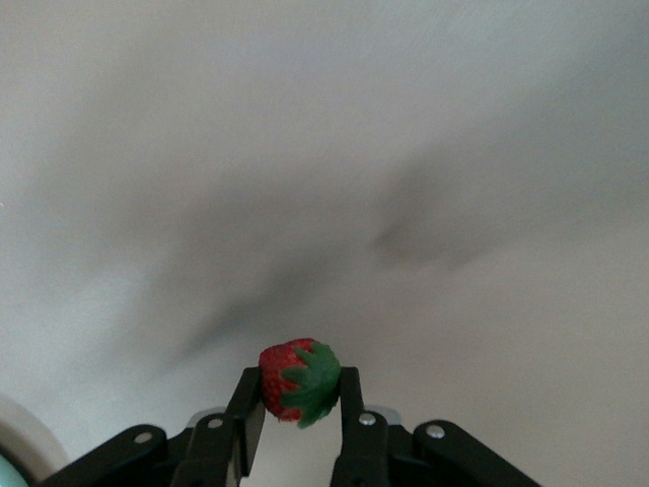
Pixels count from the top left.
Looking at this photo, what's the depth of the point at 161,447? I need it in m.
About 0.108m.
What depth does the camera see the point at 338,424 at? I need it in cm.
It's roughly 28.5cm from the lens.
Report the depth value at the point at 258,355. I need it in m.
Somewhere near 0.273m.
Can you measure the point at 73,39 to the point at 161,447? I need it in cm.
~21.8cm
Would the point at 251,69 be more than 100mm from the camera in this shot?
Yes
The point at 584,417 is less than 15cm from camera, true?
No
